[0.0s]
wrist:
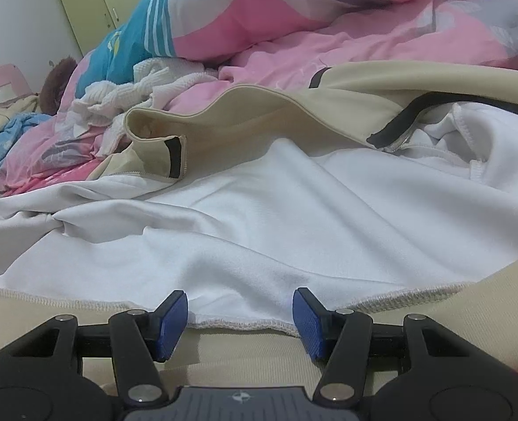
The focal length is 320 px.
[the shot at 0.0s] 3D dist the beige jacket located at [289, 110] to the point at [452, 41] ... 32.9 cm.
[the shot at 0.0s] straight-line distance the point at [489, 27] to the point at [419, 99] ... 33.5 cm.
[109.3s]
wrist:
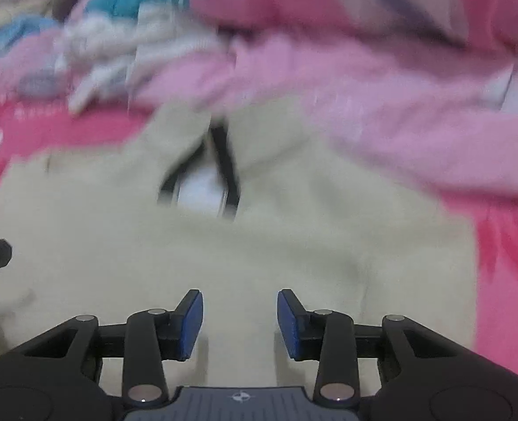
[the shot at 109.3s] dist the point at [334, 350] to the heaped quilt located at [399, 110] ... 32.0 cm.
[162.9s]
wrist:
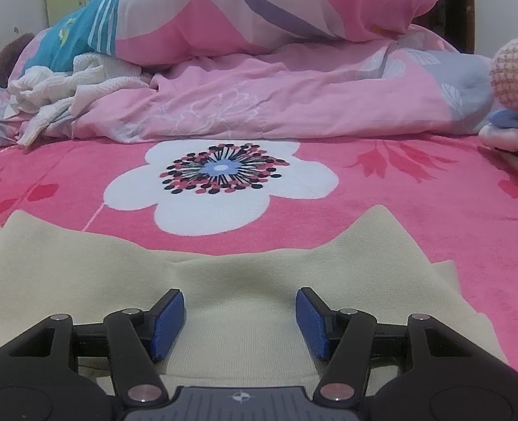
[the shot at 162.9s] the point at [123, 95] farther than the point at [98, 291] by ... 39.1 cm.
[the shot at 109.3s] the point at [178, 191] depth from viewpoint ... 31.1 cm.
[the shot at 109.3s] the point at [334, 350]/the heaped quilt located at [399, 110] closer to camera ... The point at [334, 350].
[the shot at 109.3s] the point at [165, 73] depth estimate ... 42.8 cm.
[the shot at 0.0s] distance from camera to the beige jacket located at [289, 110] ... 30.4 cm.
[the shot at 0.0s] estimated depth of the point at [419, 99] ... 26.0 cm.
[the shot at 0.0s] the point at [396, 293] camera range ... 11.6 cm.
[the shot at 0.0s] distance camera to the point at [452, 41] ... 39.4 cm.
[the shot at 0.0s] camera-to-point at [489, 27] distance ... 38.0 cm.
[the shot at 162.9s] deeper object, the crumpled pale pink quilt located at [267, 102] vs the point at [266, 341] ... The crumpled pale pink quilt located at [267, 102].
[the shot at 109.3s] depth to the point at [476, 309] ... 17.5 cm.
